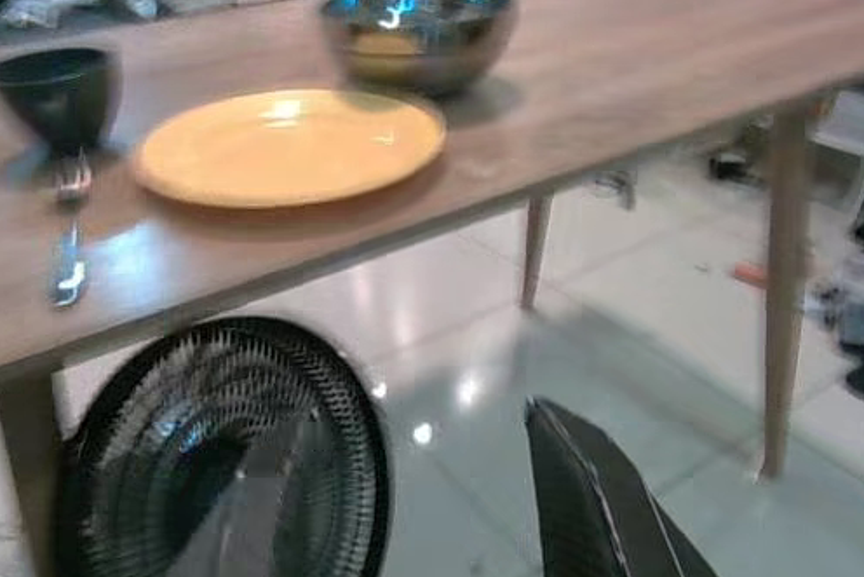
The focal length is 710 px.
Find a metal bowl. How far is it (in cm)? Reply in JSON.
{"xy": [417, 28], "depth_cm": 51.5}
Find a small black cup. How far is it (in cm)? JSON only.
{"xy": [56, 93], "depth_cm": 45.6}
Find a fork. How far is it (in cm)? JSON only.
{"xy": [67, 250], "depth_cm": 38.8}
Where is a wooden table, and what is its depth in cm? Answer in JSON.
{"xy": [586, 79], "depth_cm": 58.4}
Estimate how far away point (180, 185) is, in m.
0.423
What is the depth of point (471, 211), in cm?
41.4
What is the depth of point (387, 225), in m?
0.397
